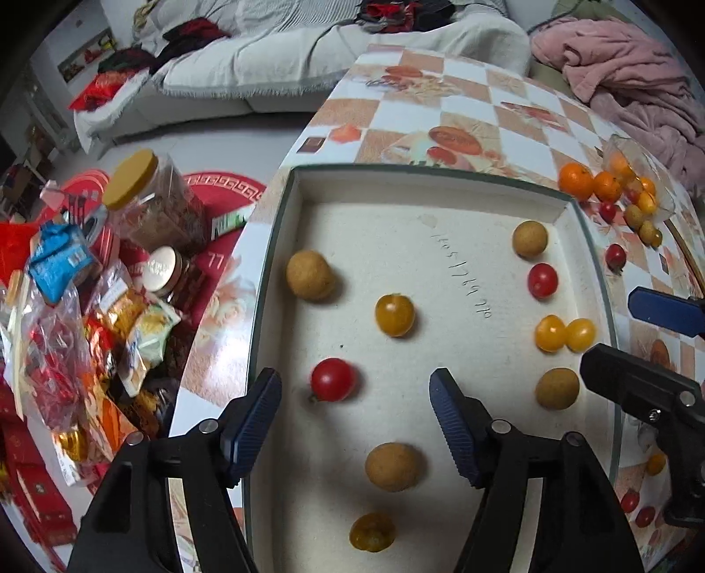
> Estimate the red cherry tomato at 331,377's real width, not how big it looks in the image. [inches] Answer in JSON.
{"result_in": 0.9}
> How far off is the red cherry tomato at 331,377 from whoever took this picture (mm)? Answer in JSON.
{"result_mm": 125}
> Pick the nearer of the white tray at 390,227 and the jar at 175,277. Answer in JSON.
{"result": "white tray"}
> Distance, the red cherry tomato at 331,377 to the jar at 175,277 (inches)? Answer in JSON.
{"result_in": 12.8}
